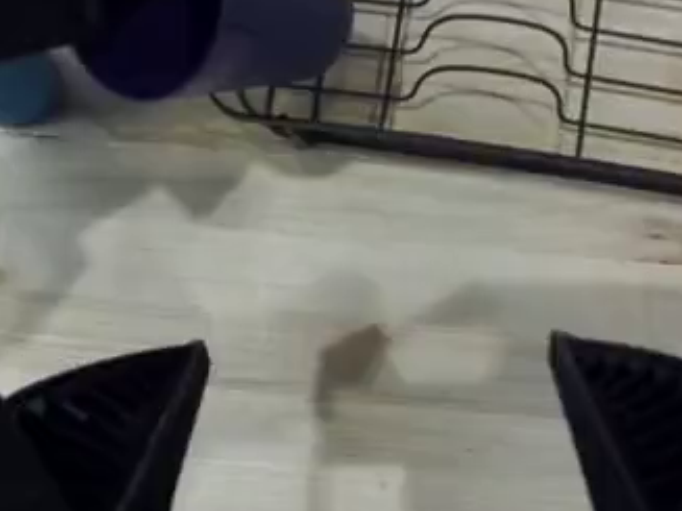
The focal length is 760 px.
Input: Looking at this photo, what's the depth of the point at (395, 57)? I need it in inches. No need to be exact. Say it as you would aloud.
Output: eighteen inches
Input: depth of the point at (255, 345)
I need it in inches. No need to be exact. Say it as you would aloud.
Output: seventeen inches
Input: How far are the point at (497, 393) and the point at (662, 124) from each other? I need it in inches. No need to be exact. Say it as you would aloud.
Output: seven inches
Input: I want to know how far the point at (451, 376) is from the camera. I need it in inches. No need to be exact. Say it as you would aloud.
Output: seventeen inches
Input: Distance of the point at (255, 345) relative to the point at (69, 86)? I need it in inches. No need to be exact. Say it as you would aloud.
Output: seven inches
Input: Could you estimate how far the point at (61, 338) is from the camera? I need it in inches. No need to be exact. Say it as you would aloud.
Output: seventeen inches
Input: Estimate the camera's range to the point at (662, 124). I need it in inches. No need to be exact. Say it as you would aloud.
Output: seventeen inches
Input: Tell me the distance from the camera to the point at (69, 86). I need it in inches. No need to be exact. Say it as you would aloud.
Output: eighteen inches
